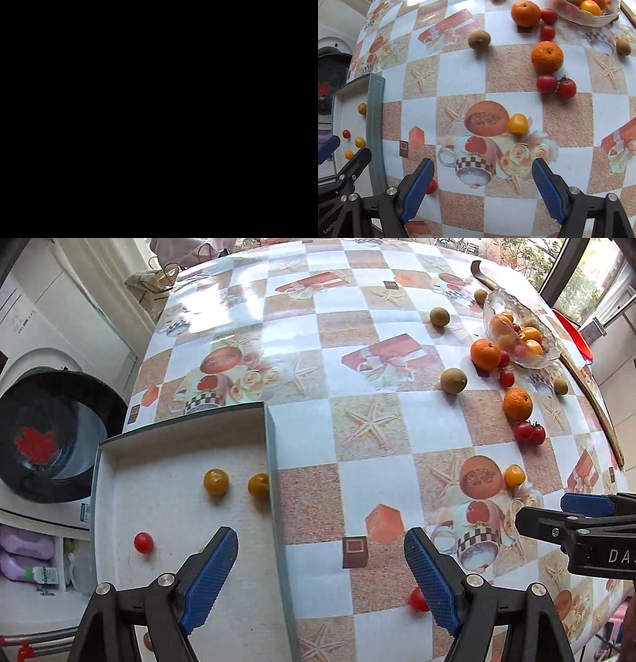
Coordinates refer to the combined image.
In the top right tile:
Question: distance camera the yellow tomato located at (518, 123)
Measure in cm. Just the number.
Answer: 14.8

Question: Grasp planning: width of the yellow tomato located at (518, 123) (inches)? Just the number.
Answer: 0.8

